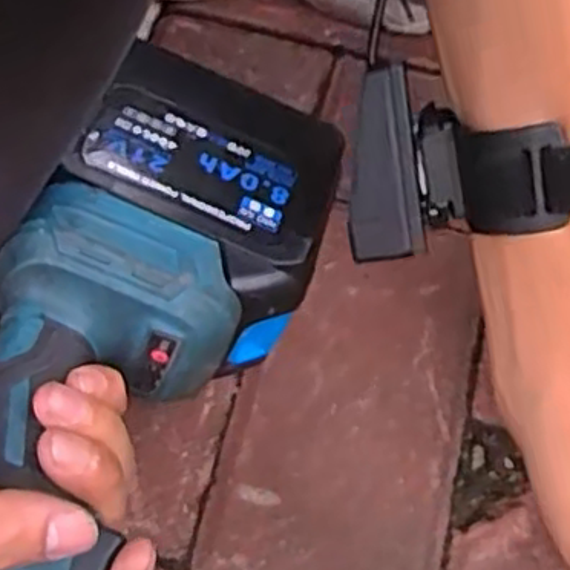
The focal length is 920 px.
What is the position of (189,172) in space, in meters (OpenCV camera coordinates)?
(-0.037, -0.042, 0.351)

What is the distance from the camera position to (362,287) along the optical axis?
1.635 feet

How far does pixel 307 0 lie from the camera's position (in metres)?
0.61

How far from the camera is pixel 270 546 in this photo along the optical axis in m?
0.42

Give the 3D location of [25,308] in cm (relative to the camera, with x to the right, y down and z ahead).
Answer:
(-9.1, 0.8, 31.5)

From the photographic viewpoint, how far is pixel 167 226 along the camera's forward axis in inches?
12.99

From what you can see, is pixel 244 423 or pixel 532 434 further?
pixel 244 423

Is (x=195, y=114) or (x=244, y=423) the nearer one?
(x=195, y=114)

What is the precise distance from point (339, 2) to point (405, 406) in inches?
10.68

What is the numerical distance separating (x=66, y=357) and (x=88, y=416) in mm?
30

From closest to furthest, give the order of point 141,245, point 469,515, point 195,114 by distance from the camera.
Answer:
point 141,245
point 195,114
point 469,515

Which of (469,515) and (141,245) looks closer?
(141,245)

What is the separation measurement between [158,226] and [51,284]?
44mm

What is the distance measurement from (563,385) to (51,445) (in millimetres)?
178

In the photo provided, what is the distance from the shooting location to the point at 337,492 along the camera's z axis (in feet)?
1.44

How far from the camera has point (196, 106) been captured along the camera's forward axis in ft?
1.21

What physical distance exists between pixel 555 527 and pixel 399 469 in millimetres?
106

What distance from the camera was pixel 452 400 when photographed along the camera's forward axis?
0.47 meters

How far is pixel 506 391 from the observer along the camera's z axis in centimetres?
34.9

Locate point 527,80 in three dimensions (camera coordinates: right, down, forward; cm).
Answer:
(7.3, -6.2, 29.8)

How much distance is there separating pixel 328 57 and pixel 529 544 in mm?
324

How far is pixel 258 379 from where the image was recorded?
464 mm

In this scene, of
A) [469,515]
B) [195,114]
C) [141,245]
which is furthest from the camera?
[469,515]
